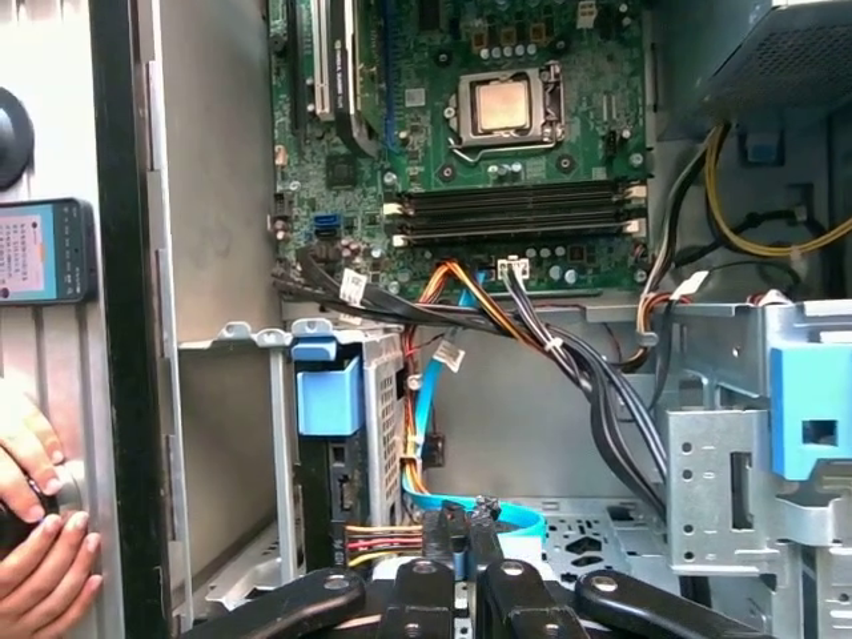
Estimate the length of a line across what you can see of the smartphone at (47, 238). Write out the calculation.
Real size ≈ 7.9 cm
Edges: (47, 200), (47, 304)
Size in pixels = 304 - 200 = 104 px
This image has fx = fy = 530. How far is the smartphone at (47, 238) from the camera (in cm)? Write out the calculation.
Depth = focal length × real size / size in pixels = 530 × 7.9 / 104 = 40.3 cm
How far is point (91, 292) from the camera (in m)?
0.397
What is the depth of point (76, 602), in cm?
39.7
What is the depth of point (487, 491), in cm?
36.7
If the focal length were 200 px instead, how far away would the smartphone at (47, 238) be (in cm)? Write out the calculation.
Depth = focal length × real size / size in pixels = 200 × 7.9 / 104 = 15.2 cm
